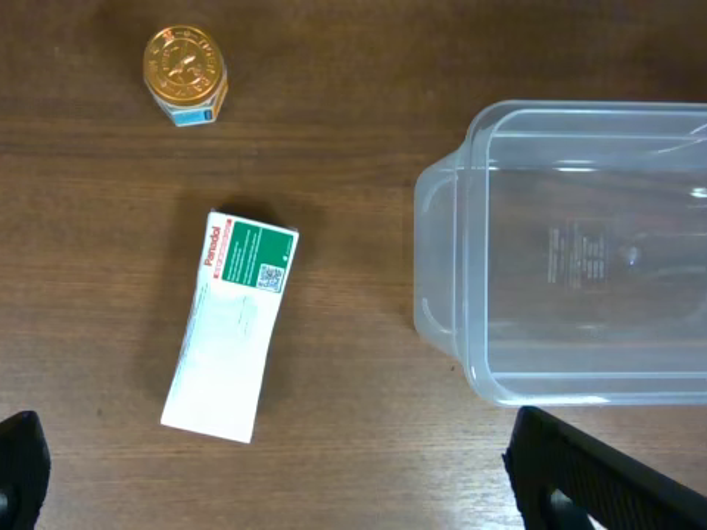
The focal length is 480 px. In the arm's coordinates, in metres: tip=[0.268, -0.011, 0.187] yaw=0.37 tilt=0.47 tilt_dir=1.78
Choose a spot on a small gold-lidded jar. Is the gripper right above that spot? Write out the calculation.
Small gold-lidded jar: at (183, 74)
Spot straight below the gripper: (257, 328)
Error right in the picture ≈ -0.040 m
Error up in the picture ≈ 0.130 m
Picture right, in the arm's axes = (cos(yaw), sin(yaw)) = (cos(0.37), sin(0.37)) = (0.932, 0.362)
Picture up, in the arm's axes = (-sin(yaw), cos(yaw)) = (-0.362, 0.932)
Move = error right × picture right + error up × picture up = -0.040 × (0.932, 0.362) + 0.130 × (-0.362, 0.932) = (-0.084, 0.107) m
Target = tip + move = (0.268, -0.011) + (-0.084, 0.107) = (0.184, 0.096) m
Length of the move = √((-0.084)² + 0.107²) = 0.136 m
Lined up (within 0.02 m)? 0.136 ≥ 0.02, so no
